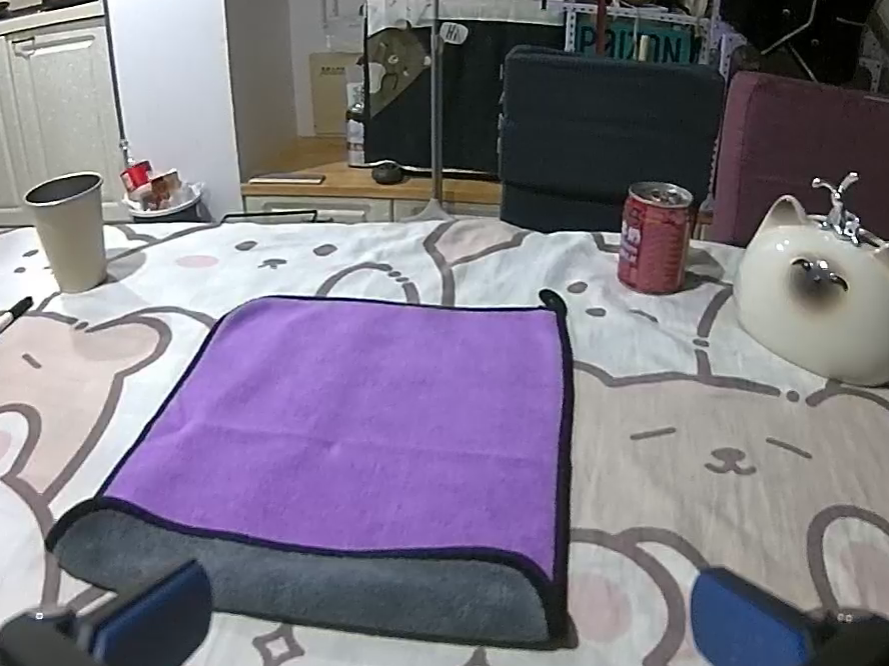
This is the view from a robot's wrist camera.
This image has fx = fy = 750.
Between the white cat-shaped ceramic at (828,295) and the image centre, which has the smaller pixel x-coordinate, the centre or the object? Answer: The centre
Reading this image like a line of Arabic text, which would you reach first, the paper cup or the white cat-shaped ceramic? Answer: The white cat-shaped ceramic
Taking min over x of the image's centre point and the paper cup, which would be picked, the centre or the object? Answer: The object
